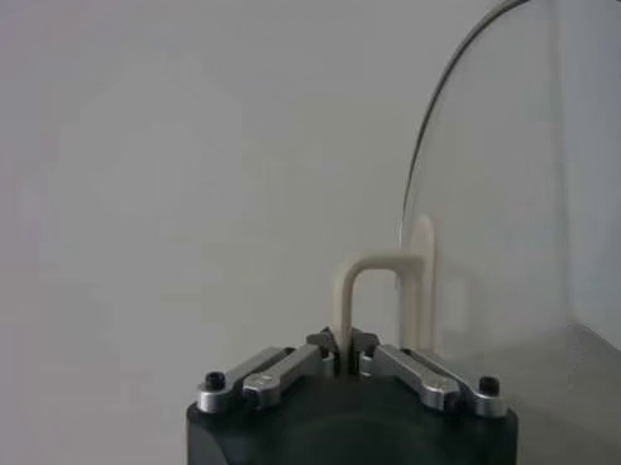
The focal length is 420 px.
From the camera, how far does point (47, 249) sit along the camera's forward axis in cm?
62.0

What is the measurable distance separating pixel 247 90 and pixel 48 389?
22.03 inches

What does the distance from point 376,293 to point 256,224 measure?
0.198 metres

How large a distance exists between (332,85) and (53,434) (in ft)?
2.282

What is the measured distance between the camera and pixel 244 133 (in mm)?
572

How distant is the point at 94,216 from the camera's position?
0.606 metres

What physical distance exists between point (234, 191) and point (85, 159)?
0.213 meters

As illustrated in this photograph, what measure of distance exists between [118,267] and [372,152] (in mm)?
405

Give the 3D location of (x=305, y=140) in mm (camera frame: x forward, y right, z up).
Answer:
(567, -6, 125)

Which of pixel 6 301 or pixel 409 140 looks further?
pixel 6 301

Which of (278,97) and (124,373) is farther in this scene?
(124,373)

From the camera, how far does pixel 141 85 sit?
0.558 m

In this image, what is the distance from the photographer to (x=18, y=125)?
22.93 inches

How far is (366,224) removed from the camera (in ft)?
1.907

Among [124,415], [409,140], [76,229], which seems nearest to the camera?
[409,140]

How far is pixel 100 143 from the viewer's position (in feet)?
1.905

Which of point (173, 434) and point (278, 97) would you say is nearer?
point (278, 97)

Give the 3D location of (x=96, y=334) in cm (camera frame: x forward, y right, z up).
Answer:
(64.3, -32.6, -15.5)

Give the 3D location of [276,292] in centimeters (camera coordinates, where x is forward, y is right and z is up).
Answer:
(61.1, -4.9, -8.8)

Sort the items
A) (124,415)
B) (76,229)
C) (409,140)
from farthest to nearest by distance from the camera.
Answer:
(124,415) → (76,229) → (409,140)

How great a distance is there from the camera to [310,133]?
1.854 feet

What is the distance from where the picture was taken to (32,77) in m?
0.563

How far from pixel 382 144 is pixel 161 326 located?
42.2 centimetres
